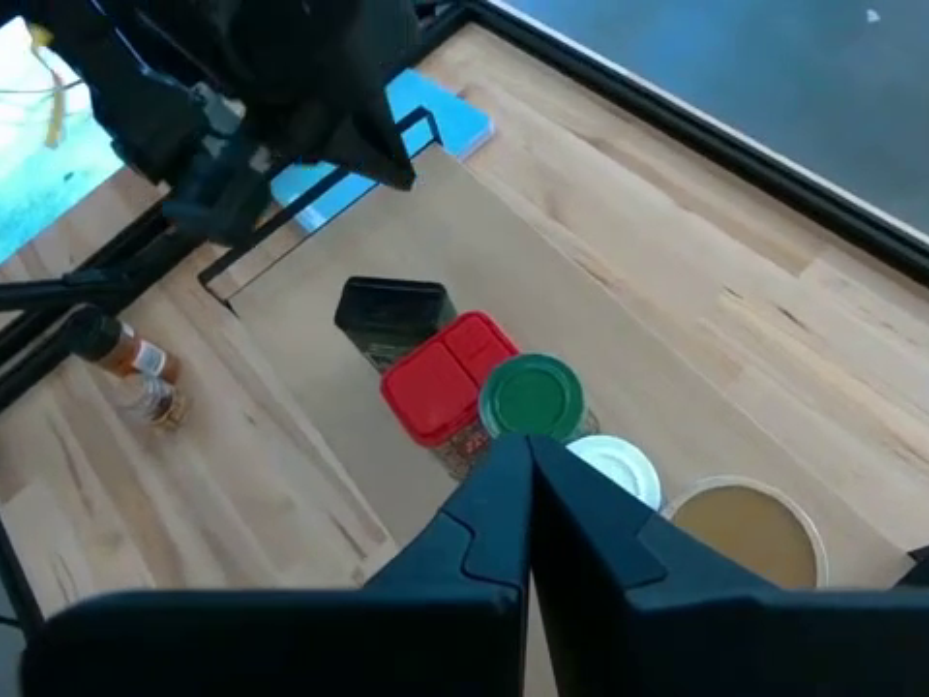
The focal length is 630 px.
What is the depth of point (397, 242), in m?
0.45
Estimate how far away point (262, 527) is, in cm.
53.6
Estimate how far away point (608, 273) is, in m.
0.57
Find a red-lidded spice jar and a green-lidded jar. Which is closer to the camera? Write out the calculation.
Red-lidded spice jar: at (432, 380), depth ≈ 30.8 cm
Green-lidded jar: at (531, 397), depth ≈ 26.6 cm
Depths: 26.6 < 30.8
Closer: green-lidded jar
